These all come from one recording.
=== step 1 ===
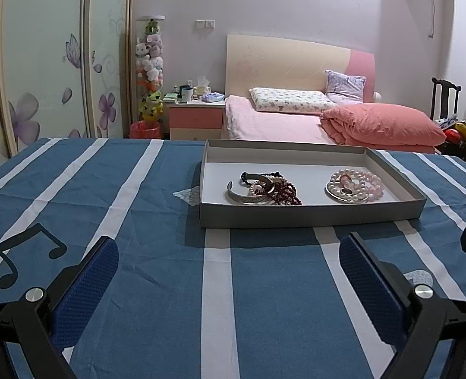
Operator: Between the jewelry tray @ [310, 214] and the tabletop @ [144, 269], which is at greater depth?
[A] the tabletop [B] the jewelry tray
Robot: B
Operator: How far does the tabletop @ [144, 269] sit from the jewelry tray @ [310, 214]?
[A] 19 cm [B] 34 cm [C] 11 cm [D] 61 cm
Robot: A
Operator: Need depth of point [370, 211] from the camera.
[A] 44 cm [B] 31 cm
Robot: B
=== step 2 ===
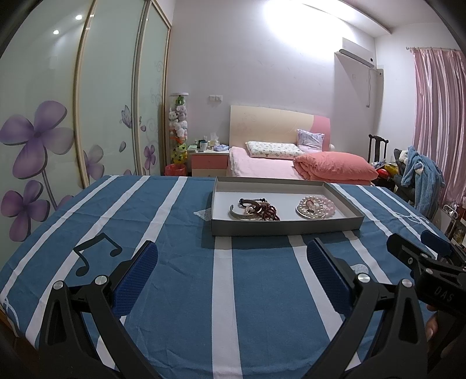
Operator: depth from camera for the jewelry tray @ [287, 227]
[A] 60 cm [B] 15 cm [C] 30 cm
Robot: C
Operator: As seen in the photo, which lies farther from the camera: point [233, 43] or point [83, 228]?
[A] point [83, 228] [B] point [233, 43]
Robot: B
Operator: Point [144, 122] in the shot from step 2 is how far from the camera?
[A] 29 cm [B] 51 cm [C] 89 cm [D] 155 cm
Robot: D
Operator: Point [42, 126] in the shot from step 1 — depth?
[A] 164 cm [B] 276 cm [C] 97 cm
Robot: C
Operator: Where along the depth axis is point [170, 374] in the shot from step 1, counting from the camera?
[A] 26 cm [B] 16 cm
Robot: B
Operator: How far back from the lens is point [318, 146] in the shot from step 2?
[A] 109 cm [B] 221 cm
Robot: B
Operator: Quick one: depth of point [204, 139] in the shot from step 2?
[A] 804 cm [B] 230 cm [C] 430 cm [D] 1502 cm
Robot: B
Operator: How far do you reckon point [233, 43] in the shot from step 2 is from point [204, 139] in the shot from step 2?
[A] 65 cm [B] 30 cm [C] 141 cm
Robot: C
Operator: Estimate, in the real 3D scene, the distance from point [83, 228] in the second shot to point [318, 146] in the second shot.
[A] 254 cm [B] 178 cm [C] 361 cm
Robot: A
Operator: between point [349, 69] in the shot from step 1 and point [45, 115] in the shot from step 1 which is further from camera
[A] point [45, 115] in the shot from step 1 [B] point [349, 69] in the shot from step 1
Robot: B
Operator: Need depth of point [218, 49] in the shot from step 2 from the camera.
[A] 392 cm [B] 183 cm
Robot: B
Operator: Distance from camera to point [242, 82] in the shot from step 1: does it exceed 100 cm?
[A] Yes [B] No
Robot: A
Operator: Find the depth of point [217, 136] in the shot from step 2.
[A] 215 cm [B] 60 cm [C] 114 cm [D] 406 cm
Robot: A
